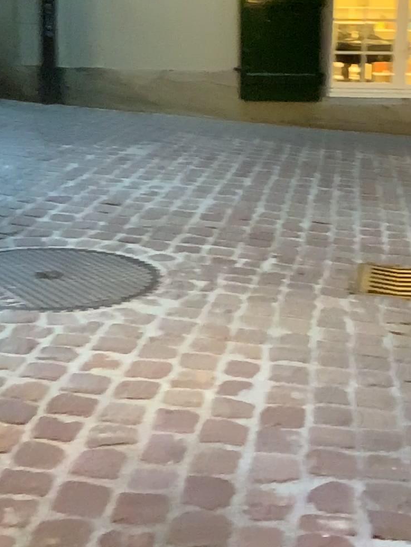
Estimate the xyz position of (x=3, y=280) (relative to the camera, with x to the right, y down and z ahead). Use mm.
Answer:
(-607, 19, 2756)

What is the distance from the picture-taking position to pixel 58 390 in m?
2.04

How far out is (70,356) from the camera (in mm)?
2213

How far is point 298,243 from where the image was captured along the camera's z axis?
11.0 feet

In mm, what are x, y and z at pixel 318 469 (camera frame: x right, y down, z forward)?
(219, 376, 1740)

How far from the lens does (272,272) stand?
2.98 metres

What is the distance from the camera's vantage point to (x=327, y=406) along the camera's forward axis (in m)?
2.00

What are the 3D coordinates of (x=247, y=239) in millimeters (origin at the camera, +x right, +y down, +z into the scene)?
(159, -131, 3360)

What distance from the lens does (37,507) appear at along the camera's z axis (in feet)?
5.34

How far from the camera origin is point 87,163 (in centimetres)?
450

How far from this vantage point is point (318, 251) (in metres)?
3.26

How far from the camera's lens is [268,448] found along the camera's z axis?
1.81m
